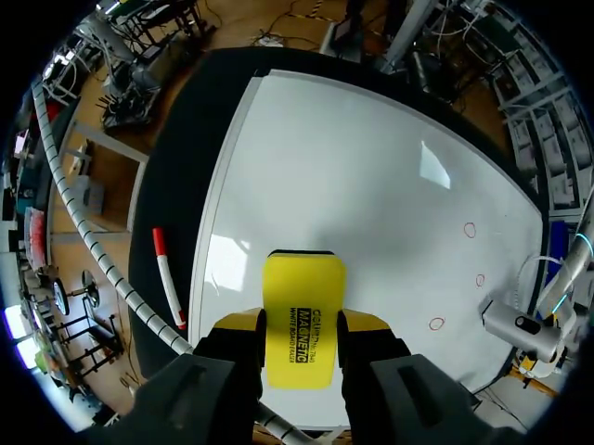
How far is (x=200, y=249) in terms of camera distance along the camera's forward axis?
217 millimetres

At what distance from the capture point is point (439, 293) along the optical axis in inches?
8.93

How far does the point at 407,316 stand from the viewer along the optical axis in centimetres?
22.5

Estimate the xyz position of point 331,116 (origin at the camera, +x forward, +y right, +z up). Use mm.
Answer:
(224, 39, 144)

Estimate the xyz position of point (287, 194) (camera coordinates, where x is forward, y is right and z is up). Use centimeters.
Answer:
(22.0, -1.7, 3.7)

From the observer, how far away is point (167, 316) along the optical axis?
0.713ft

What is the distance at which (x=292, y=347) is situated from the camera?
100 millimetres

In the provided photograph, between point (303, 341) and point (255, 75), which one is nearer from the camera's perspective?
point (303, 341)

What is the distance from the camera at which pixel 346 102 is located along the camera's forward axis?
22.5 centimetres

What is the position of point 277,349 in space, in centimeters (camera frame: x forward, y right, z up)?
(10.0, -1.5, -7.3)

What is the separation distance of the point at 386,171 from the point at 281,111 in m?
0.155

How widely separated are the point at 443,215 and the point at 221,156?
313 mm

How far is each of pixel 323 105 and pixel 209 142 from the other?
0.160 meters

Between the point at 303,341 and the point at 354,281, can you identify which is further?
the point at 354,281

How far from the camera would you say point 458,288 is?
0.749 feet

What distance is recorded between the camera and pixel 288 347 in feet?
0.329

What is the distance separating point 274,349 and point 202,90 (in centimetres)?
34.5

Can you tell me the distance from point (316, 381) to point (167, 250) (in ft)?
0.778

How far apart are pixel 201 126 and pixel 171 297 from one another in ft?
0.785

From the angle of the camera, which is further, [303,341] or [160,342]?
[160,342]

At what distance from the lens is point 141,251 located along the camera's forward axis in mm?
219
